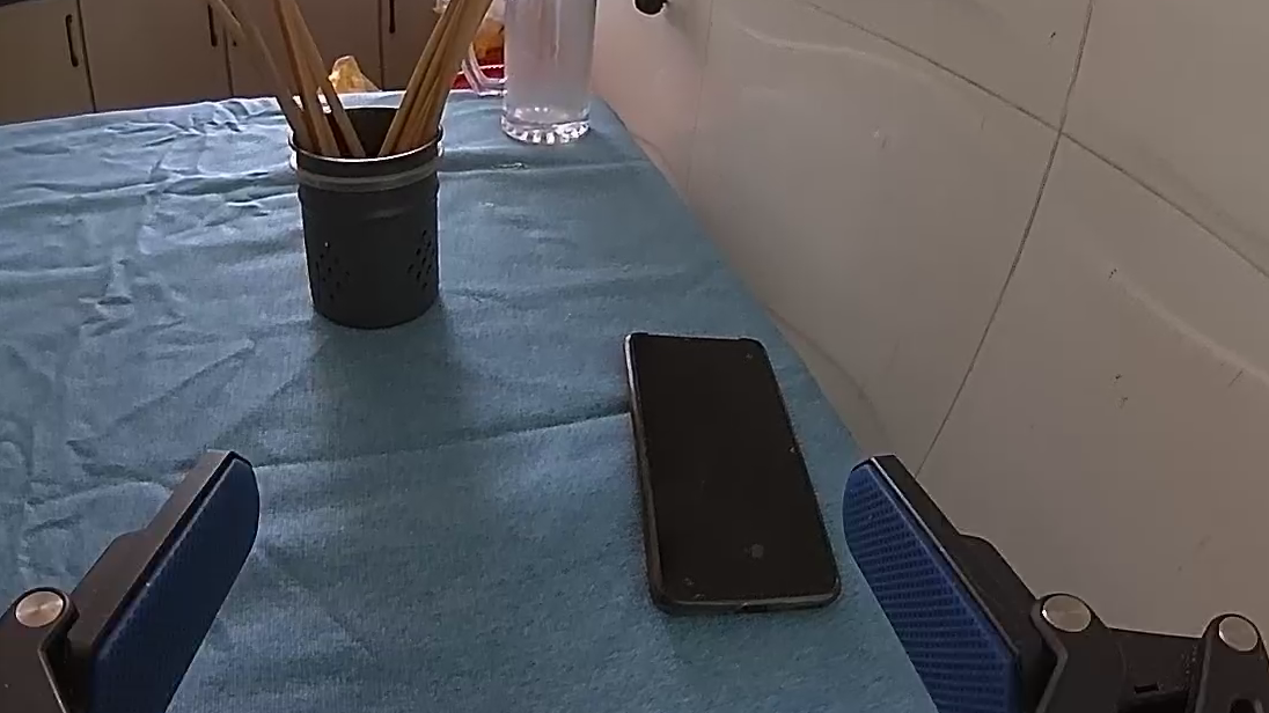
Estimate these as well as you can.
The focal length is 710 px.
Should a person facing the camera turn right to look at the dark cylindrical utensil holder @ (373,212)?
Yes
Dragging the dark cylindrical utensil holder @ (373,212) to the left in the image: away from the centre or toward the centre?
Away from the centre
